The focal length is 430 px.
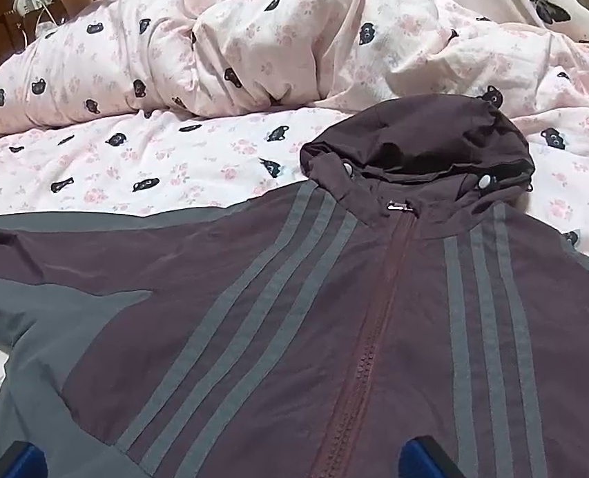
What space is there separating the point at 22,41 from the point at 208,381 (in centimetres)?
148.3

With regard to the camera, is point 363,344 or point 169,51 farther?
point 169,51

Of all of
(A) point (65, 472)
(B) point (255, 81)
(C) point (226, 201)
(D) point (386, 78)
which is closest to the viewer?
(A) point (65, 472)

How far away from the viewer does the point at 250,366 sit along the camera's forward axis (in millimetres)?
196

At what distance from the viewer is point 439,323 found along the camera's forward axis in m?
0.22

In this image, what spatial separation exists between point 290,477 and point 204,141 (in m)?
0.45

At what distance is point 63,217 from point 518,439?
368mm

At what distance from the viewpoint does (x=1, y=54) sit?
1075 millimetres

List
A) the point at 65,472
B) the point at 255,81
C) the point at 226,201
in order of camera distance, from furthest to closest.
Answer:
the point at 255,81
the point at 226,201
the point at 65,472

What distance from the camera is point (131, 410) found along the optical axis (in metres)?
0.17

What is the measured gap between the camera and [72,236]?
0.30 meters

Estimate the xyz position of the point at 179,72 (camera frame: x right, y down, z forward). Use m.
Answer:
(-0.162, -0.259, 0.597)

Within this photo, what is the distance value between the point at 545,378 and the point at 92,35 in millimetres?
799

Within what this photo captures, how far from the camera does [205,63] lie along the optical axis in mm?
585

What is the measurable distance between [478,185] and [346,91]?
0.22m

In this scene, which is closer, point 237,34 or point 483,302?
point 483,302

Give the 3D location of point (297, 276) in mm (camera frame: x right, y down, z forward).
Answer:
(2, 22, 250)

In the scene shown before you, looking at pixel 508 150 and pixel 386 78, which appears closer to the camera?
pixel 508 150

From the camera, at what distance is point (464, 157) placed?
39.0 cm

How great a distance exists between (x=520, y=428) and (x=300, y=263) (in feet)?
0.52

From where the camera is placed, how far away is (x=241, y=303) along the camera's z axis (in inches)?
9.09

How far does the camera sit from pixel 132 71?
63.0 centimetres

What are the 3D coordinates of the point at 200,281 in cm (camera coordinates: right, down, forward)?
(-5.5, 2.5, 24.7)
